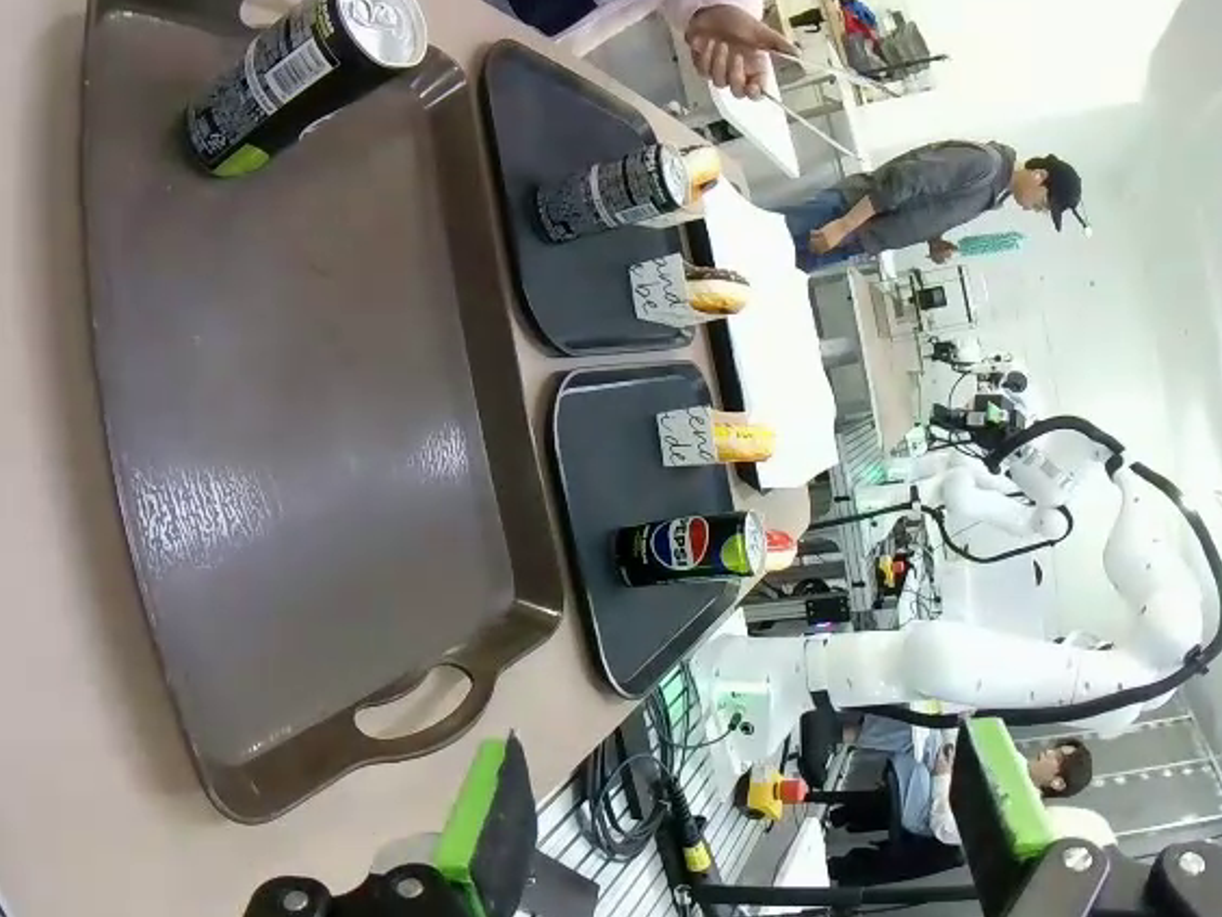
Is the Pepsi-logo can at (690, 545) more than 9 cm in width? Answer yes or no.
No
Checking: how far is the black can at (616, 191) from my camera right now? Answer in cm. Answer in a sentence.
Measured from the camera, the black can at (616, 191) is 54.2 cm away.
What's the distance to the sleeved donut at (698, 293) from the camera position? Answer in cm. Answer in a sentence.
Along the camera's viewing axis, the sleeved donut at (698, 293) is 73.0 cm out.
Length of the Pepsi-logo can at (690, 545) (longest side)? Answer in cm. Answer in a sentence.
The longest side of the Pepsi-logo can at (690, 545) is approximately 12.0 cm.
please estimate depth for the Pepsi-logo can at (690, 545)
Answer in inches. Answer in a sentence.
Along the camera's viewing axis, the Pepsi-logo can at (690, 545) is 24.1 in out.
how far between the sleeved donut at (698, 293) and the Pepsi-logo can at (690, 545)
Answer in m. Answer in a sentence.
The Pepsi-logo can at (690, 545) lies at a distance from the sleeved donut at (698, 293) of about 0.266 m.
